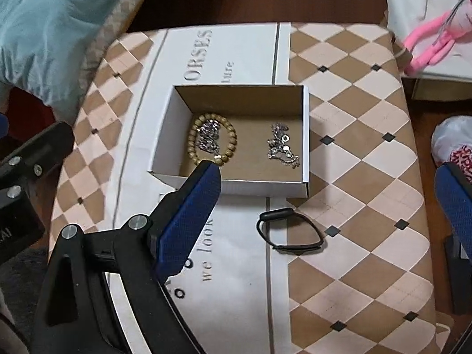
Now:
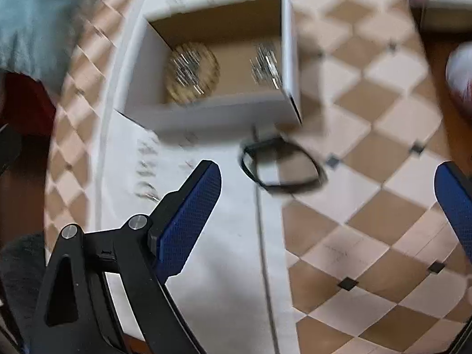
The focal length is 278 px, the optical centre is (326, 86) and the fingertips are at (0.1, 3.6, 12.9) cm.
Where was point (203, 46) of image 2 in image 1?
[223, 118]
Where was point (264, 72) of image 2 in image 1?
[279, 153]
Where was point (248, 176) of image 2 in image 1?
[261, 237]
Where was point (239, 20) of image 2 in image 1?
[260, 102]
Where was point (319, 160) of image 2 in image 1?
[321, 229]
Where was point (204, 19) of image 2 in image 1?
[227, 93]
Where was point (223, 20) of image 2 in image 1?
[244, 98]
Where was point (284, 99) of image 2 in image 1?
[297, 183]
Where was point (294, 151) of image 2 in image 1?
[301, 221]
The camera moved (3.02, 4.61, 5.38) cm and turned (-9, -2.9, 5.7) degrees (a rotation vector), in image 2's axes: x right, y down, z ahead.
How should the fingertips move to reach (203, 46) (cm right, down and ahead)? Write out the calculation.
Match in image 1: (223, 118)
Lens distortion: too large to triangulate
Estimated depth ≈ 32.0 cm
Right of the camera ≈ -15.5 cm
Down from the camera ≈ -5.1 cm
Offset = (right, down, depth) - fingertips = (-15.5, -5.1, 32.0) - (0.1, 3.6, 12.9) = (-15.6, -8.7, 19.1) cm
Between the fingers? no
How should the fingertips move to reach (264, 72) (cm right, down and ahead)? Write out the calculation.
Match in image 1: (279, 153)
Lens distortion: small
Without the rotation = (279, 153) rotated by (9, 2.9, -5.7) degrees = (299, 111)
Parallax in y = 111 - 72 = 39 px
Pixels from centre = 111 - 86 = 25 px
Depth = (focal length · move down - pixels from centre · move ahead) / parallax = (278 · 4.61 - 25 · 5.38) / 39 = (1281.58 - 134.5) / 39 = 1147.08 / 39 = 29.4 cm
Right of the camera ≈ -6.8 cm
Down from the camera ≈ -1.6 cm
Offset = (right, down, depth) - fingertips = (-6.8, -1.6, 29.4) - (0.1, 3.6, 12.9) = (-6.9, -5.2, 16.5) cm
Between the fingers? no
